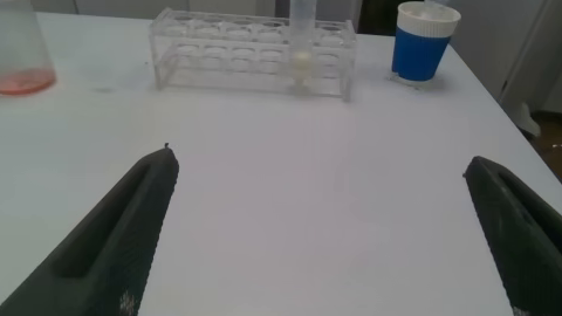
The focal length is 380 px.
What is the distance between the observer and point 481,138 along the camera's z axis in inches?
16.43

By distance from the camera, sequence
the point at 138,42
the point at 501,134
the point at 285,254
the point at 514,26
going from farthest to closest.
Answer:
the point at 514,26 → the point at 138,42 → the point at 501,134 → the point at 285,254

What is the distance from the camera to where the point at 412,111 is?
1.508 ft

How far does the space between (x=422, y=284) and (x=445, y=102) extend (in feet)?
0.964

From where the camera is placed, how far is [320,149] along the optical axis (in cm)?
38.9

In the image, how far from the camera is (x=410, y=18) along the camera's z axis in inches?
18.46

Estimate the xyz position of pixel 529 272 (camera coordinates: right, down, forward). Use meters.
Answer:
(0.056, 0.026, 0.082)

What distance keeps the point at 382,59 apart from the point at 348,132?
0.222 m

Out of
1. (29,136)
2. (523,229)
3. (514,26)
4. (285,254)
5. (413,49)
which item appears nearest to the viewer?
(523,229)

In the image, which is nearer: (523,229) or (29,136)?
(523,229)

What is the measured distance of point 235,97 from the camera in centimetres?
46.7

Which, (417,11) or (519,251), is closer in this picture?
(519,251)

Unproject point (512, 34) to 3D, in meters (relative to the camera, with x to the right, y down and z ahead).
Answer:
(0.884, -0.471, 1.449)

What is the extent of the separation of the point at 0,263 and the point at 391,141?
14.12 inches

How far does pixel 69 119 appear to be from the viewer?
413 mm

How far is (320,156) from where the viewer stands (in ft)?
1.245

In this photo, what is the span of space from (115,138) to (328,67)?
277mm

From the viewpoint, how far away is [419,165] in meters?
0.375

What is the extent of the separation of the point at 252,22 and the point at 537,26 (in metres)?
1.368

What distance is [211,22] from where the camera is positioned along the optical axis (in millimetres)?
490

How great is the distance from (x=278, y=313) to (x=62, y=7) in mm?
1495

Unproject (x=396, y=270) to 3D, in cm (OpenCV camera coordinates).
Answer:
(8.5, 8.3, 27.1)

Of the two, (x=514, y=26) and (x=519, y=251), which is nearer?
(x=519, y=251)
